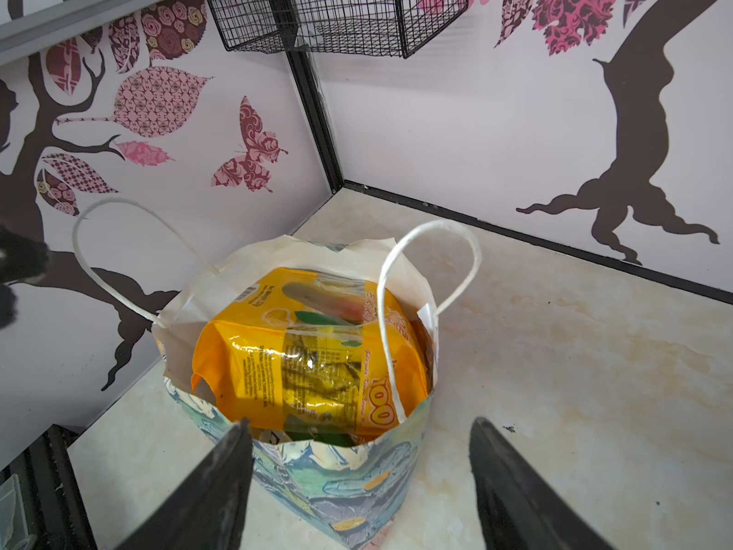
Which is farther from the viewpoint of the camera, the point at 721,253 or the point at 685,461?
the point at 721,253

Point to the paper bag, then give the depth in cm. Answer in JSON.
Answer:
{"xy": [341, 480], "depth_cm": 17.6}

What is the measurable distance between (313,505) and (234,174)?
1.928 feet

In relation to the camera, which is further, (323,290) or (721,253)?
(721,253)

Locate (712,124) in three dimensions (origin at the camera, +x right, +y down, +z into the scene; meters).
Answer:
(0.401, -0.163, 0.361)

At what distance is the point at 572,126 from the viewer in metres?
0.442

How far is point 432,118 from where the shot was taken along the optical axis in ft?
1.848

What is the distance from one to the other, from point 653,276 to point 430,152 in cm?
41.1

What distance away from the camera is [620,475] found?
339 mm

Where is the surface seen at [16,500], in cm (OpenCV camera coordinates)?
(-51.8, 31.2, 45.6)

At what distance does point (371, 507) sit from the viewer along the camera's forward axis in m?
0.219

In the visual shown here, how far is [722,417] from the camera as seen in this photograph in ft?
1.150

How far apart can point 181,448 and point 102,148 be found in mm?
439

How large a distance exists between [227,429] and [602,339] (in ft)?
1.519

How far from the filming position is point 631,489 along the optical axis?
0.330m

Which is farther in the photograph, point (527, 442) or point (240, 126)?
point (240, 126)

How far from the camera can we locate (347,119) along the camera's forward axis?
0.690 metres

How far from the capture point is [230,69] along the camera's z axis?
0.549 m
